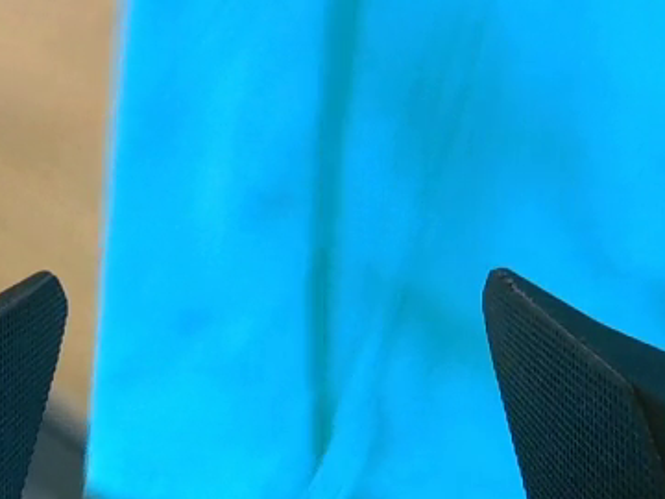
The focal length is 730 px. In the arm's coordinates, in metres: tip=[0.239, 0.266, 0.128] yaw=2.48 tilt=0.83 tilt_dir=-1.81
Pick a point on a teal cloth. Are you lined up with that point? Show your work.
Teal cloth: pixel (475, 8)
Spot straight below the gripper: (415, 208)
Offset right in the picture: about 0.020 m
Offset up in the picture: about 0.066 m
Picture right, in the arm's axes = (cos(yaw), sin(yaw)) = (cos(2.48), sin(2.48)) = (-0.789, 0.614)
Picture up, in the arm's axes = (-sin(yaw), cos(yaw)) = (-0.614, -0.789)
Move = offset right * picture right + offset up * picture up = 0.020 * (-0.789, 0.614) + 0.066 * (-0.614, -0.789) = (-0.056, -0.040) m
Target = tip + move = (0.239, 0.266) + (-0.056, -0.040) = (0.183, 0.226) m
Length of the move = sqrt((-0.056)^2 + (-0.040)^2) = 0.069 m
Lined up (within 0.02 m)? 0.069 >= 0.02, so no
